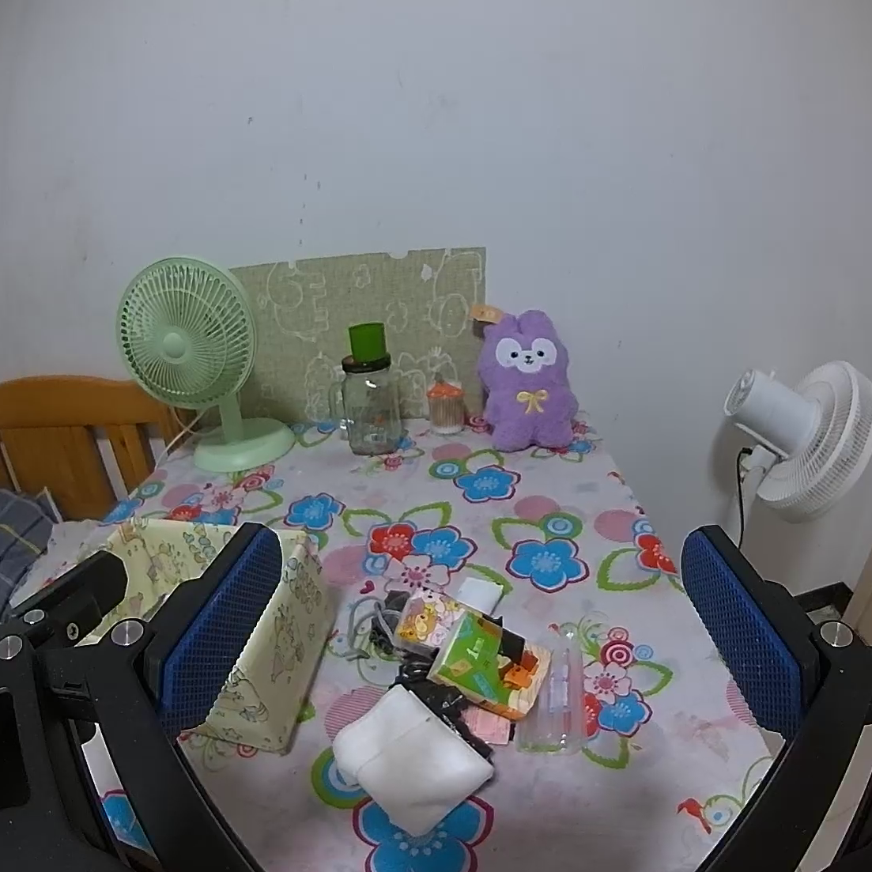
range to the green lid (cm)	65.8
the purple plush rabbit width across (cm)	11.9
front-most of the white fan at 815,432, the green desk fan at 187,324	green desk fan
